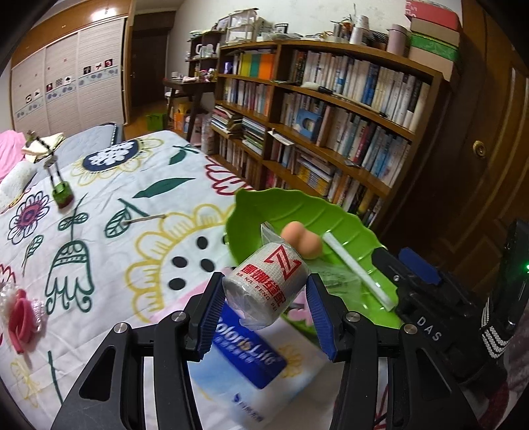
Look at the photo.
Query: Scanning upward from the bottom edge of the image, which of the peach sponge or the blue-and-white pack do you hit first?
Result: the blue-and-white pack
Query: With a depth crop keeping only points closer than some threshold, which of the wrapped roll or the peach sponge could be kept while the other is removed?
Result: the wrapped roll
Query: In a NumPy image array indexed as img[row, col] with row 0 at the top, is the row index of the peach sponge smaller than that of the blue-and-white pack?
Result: yes
